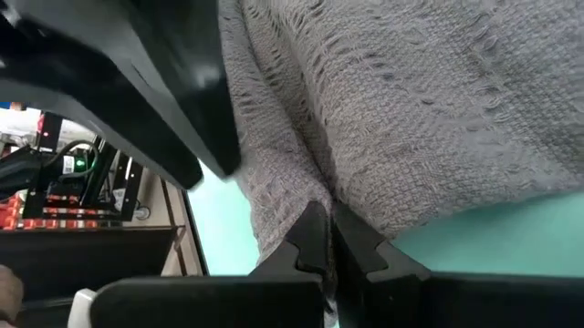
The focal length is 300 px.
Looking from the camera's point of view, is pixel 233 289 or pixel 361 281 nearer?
pixel 233 289

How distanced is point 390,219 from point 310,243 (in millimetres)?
39

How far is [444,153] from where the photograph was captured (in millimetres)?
97

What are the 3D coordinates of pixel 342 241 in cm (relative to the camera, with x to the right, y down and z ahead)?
(1.3, 2.0, 7.5)

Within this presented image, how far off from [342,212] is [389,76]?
0.192 feet

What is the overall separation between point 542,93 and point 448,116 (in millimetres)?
27

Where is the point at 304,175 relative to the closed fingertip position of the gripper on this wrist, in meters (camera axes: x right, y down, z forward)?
(-0.006, -0.014, 0.013)

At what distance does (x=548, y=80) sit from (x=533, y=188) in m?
0.035

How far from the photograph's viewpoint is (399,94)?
111 millimetres

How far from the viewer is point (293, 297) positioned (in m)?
0.033

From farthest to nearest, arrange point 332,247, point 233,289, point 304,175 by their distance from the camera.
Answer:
point 304,175
point 332,247
point 233,289

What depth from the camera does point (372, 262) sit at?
6.2cm

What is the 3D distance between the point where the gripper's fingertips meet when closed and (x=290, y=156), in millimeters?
32

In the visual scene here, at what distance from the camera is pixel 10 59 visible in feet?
0.327

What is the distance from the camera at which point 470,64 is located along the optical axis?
0.352ft

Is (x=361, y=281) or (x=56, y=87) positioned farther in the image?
(x=56, y=87)

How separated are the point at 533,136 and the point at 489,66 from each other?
0.093 ft

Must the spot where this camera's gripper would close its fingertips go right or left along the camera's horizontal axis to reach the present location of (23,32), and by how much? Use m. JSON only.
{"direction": "left", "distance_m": 0.106}

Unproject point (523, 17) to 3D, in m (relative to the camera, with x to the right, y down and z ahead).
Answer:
(0.076, -0.049, 0.096)

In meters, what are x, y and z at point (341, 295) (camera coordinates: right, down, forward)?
(0.013, 0.035, 0.078)

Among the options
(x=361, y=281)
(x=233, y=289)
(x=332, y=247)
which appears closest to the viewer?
(x=233, y=289)

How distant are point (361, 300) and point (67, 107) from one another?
0.119 meters

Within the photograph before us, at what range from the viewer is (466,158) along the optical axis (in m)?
0.095

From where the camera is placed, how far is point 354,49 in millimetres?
122

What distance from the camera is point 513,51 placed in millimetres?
98
